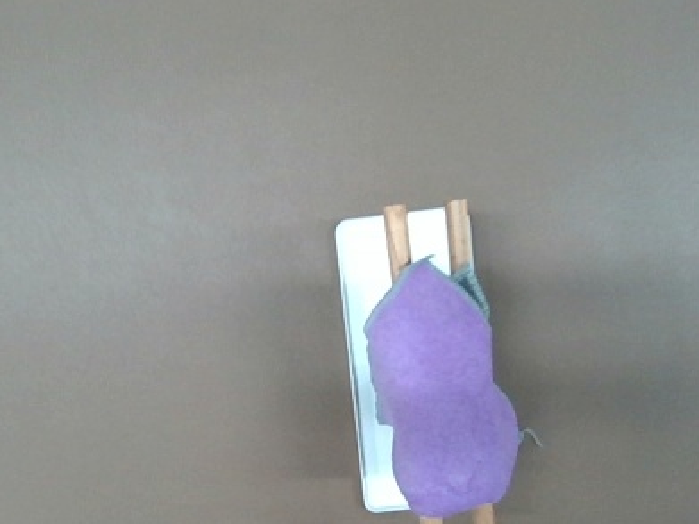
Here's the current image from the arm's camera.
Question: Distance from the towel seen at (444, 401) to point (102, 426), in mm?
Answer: Somewhere around 296 mm.

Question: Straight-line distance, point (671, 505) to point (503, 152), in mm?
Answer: The distance is about 324 mm.

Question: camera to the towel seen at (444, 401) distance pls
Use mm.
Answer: 439 mm.

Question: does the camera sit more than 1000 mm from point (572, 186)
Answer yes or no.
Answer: no

